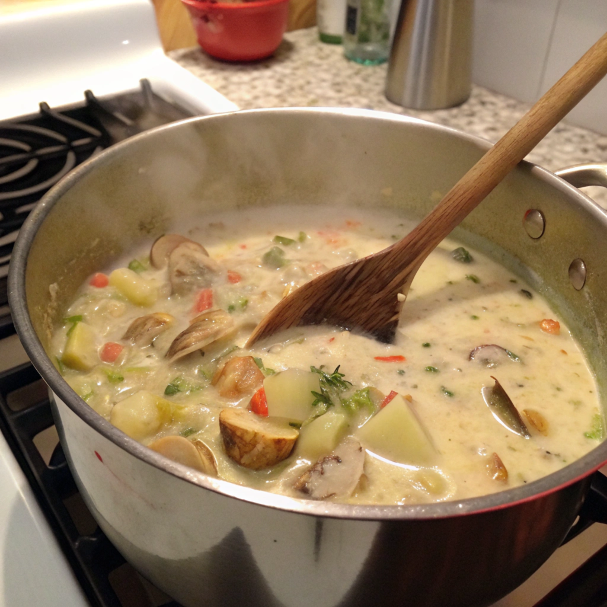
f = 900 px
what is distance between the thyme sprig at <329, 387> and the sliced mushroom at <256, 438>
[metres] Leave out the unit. 0.051
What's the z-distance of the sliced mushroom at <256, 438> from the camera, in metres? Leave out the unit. 0.365
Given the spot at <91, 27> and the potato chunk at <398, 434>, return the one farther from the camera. spot at <91, 27>
